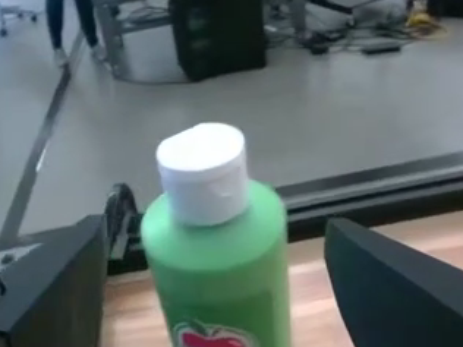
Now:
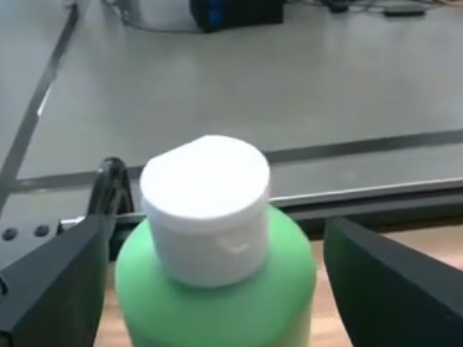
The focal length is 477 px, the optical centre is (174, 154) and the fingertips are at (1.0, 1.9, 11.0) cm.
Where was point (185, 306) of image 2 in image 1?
[191, 240]
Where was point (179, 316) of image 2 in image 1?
[187, 248]
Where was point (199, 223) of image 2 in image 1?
[197, 173]
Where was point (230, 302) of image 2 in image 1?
[222, 236]
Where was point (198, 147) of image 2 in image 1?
[195, 129]
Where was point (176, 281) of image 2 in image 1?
[184, 224]
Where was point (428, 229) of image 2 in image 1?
[403, 221]
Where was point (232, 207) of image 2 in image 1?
[218, 162]
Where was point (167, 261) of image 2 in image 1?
[177, 208]
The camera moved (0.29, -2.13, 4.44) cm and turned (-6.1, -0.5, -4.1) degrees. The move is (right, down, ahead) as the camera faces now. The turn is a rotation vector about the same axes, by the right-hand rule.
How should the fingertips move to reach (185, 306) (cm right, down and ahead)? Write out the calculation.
Same point in image 1: (191, 240)
Lens distortion: small
With the camera's turn undone = (191, 240) rotated by (6.1, 0.5, 4.1) degrees = (191, 190)
Shift in y = 190 − 306 = -116 px
Pixels from centre = 190 − 154 = 36 px
Depth = (focal length × move down − pixels from centre × move ahead) / shift = (477 × (-2.13) − 36 × 4.44) / (-116) = (-1016.01 − 159.84) / (-116) = -1175.85 / (-116) = 10.1 cm
Right of the camera = (x − centre x) × depth / focal length = (185 − 174) × 10.1 / 477 = 0.2 cm
Down from the camera = (y − centre y) × depth / focal length = (306 − 154) × 10.1 / 477 = 3.2 cm
From the fingertips = (right, down, depth) − fingertips = (0.2, 3.2, 10.1) − (1.0, 1.9, 11.0) = (-0.8, 1.3, -0.9) cm
Would the fingertips close on that exact spot? maybe
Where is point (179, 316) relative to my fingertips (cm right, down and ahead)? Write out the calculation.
Same point in image 1: (187, 248)
Lens distortion: small
With the camera's turn undone = (187, 248) rotated by (6.1, 0.5, 4.1) degrees = (186, 197)
Shift in y = 197 − 316 = -119 px
Pixels from centre = 197 − 154 = 43 px
Depth = (focal length × move down − pixels from centre × move ahead) / shift = (477 × (-2.13) − 43 × 4.44) / (-119) = (-1016.01 − 190.92) / (-119) = -1206.93 / (-119) = 10.1 cm
Right of the camera = (x − centre x) × depth / focal length = (179 − 174) × 10.1 / 477 = 0.1 cm
Down from the camera = (y − centre y) × depth / focal length = (316 − 154) × 10.1 / 477 = 3.4 cm
From the fingertips = (right, down, depth) − fingertips = (0.1, 3.4, 10.1) − (1.0, 1.9, 11.0) = (-0.9, 1.5, -0.9) cm
Would the fingertips close on that exact spot? maybe
